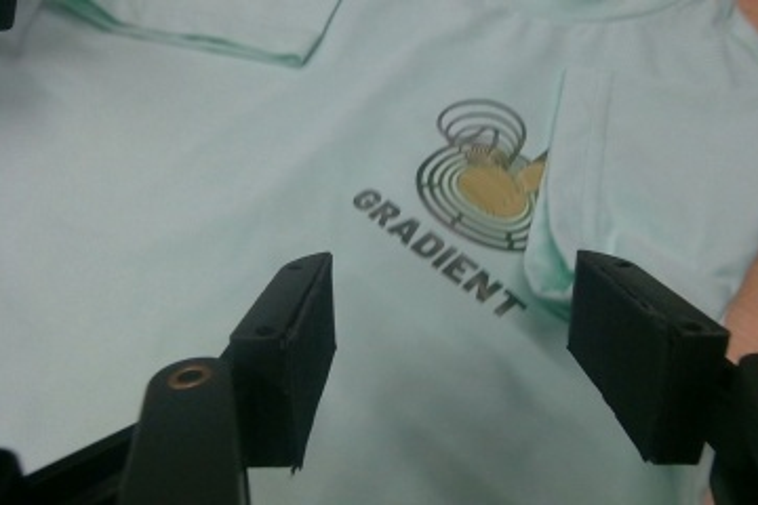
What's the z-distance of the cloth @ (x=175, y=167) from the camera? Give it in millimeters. around 172 millimeters
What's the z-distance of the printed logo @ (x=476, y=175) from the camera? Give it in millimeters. around 168 millimeters
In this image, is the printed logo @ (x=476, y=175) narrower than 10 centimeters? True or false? true
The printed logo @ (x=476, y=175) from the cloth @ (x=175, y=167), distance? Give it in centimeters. around 11 centimeters
